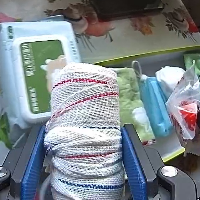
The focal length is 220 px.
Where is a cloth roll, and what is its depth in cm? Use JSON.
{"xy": [86, 138], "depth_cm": 9.7}
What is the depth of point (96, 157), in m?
0.095
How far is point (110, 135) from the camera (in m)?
0.103
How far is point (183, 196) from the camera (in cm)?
6.2
